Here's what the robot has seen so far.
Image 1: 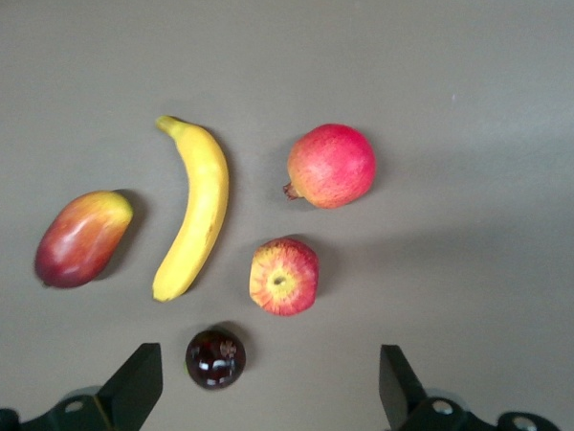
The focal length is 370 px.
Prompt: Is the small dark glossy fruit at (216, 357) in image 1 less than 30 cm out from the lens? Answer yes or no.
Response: No

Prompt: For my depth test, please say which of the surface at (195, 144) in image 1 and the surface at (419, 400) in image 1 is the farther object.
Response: The surface at (195, 144) in image 1

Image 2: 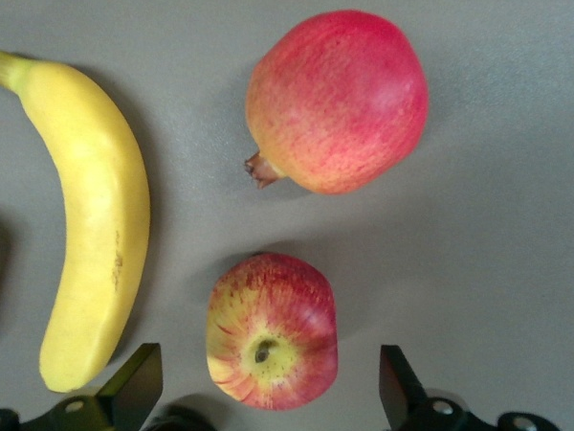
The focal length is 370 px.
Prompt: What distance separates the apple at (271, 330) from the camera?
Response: 16.3 cm

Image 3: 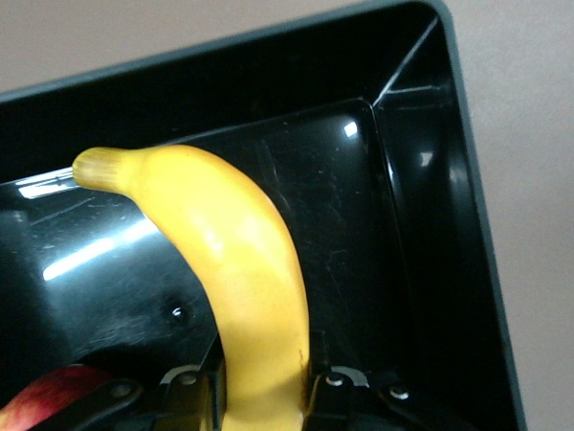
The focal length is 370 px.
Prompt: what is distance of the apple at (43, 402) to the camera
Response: 19.1 cm

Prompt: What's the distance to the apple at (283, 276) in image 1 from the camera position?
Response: 33.1 cm

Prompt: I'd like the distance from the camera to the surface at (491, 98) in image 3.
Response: 22.5 cm

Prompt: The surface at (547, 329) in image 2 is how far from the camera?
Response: 22.2 cm

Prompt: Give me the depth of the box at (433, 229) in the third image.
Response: 18.5 cm

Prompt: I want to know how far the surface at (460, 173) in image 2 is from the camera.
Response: 20.5 cm

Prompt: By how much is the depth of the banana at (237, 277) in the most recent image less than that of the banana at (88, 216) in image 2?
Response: 5.0 cm

